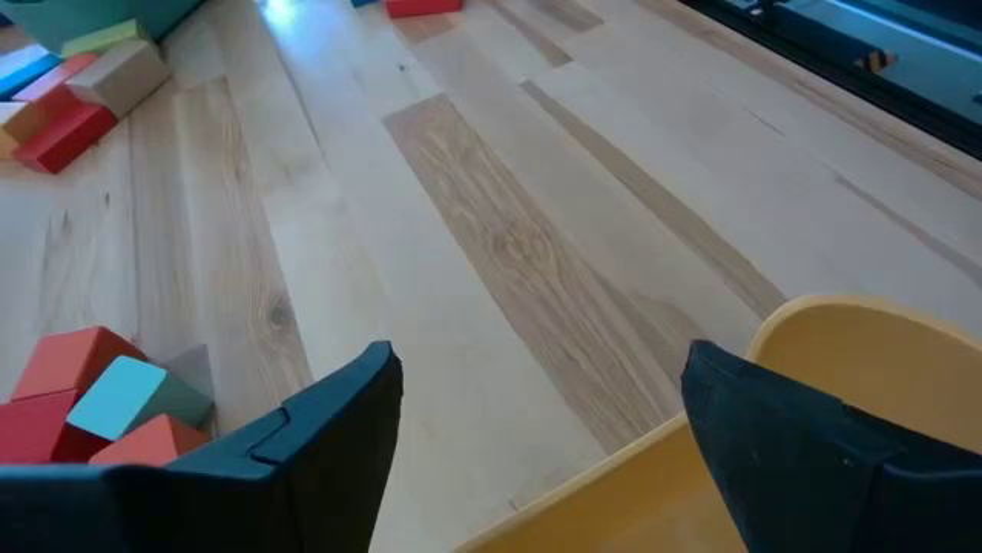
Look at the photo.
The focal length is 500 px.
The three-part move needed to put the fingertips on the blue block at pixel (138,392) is 15.0 centimeters to the left, 5.2 centimeters down and 6.9 centimeters forward.
